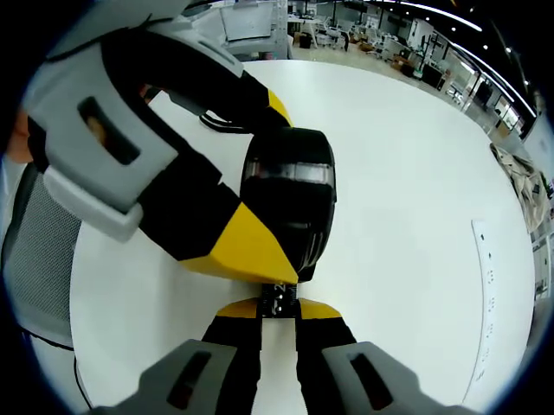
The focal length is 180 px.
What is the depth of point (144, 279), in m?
0.127
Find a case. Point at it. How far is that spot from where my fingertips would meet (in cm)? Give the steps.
Where the fingertips would meet: pixel (285, 296), depth ≈ 12.5 cm
Case: pixel (289, 194), depth ≈ 7.2 cm
Forward = object depth − fingertip depth = 7.2 − 12.5 = -5.3 cm
Right of the fingertips ≈ 0.0 cm
Down from the fingertips ≈ -6.9 cm
Distance = √(forward² + right² + down²) = √((-5.3)² + 0.0² + (-6.9)²) = 8.7 cm
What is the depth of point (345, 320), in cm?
11.7
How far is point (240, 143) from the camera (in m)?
0.197
